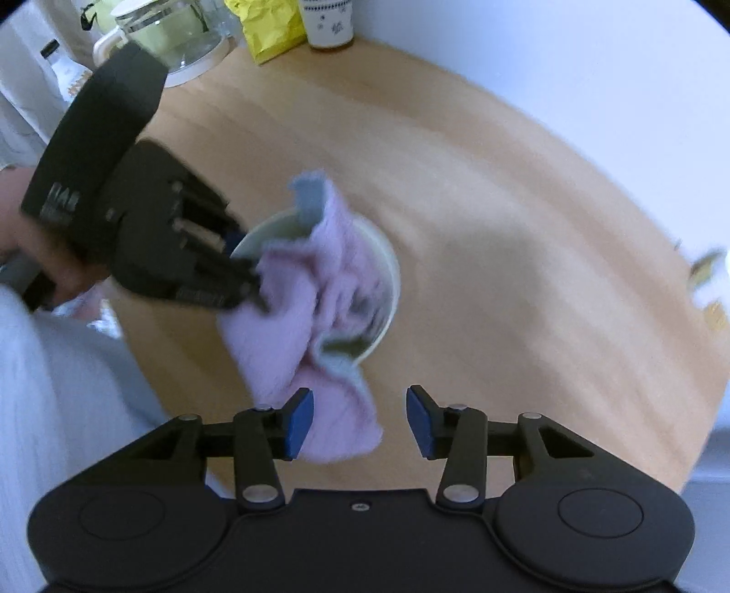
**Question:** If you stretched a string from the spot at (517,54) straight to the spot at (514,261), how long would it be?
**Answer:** 23.3 cm

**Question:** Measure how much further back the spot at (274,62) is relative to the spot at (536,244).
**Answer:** 10.5 cm

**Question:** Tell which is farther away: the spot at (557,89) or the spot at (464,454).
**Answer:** the spot at (557,89)

